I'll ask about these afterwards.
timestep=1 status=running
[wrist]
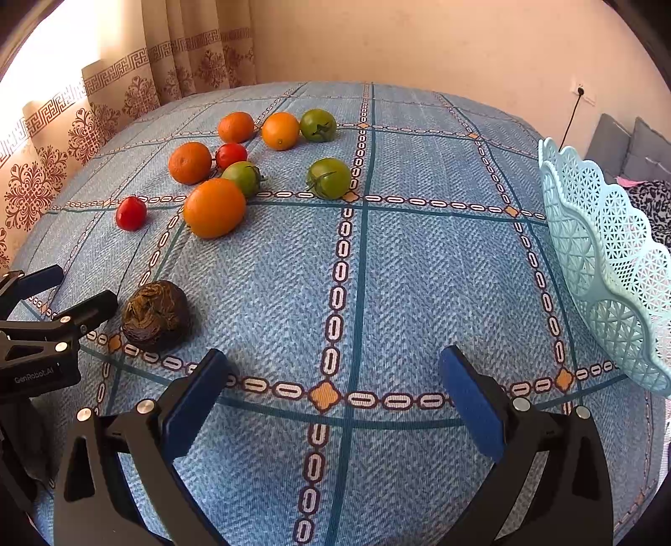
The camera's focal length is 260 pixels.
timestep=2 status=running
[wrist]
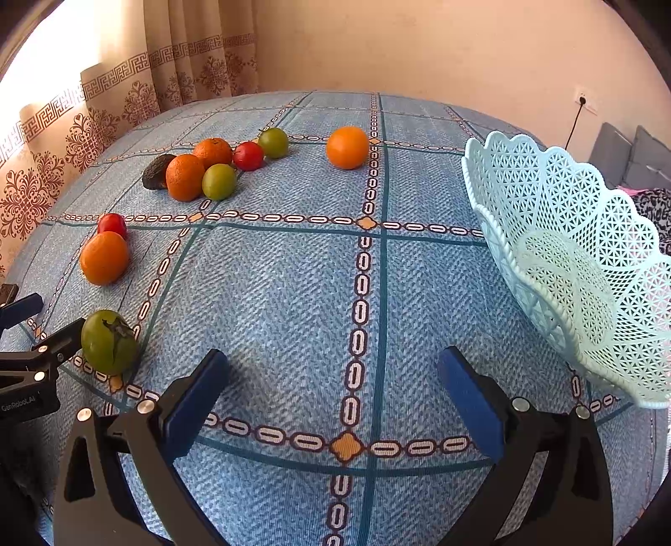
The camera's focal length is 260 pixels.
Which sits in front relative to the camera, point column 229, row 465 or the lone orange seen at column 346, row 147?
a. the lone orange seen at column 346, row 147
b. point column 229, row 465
b

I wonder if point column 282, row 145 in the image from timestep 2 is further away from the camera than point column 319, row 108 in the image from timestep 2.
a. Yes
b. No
b

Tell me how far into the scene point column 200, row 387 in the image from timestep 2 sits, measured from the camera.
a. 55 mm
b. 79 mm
b

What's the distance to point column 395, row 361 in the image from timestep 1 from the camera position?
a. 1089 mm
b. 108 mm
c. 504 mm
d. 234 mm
b

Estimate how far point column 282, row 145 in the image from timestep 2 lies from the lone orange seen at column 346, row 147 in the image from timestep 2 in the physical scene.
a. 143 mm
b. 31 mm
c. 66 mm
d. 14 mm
c

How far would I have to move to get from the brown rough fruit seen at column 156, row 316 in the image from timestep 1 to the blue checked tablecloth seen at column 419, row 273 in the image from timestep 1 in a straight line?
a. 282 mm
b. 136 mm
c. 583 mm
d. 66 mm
b

